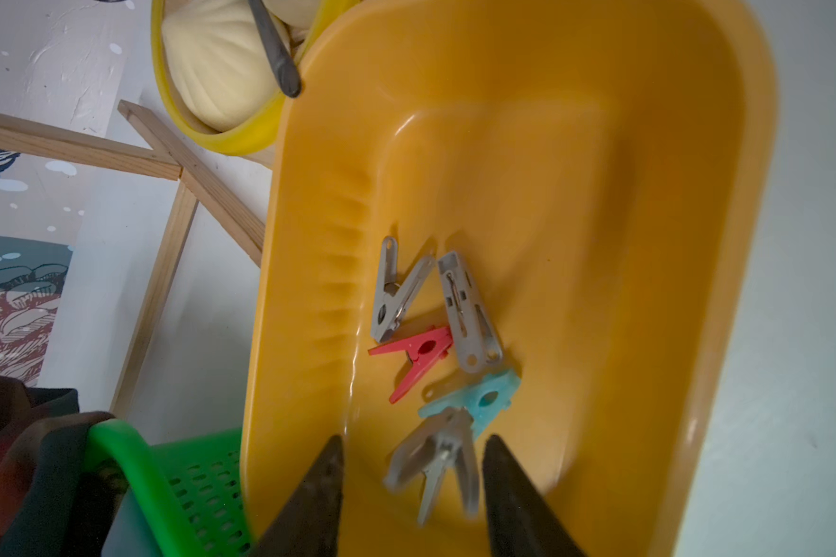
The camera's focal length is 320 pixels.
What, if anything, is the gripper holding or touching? Apparently a grey clothes peg.
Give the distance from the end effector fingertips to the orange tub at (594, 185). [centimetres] 12.5
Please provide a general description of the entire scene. A wrist-mounted camera looks down into an orange-yellow plastic basin containing several clothes pegs in grey, red and teal, with dark gripper fingers visible at the lower edge. To the left are wooden bars, a green perforated basket with dark fabric at its rim, and a yellow container holding pale, ridged, rounded items. The surface to the right is pale and plain.
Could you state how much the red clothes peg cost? The photo cannot show its price.
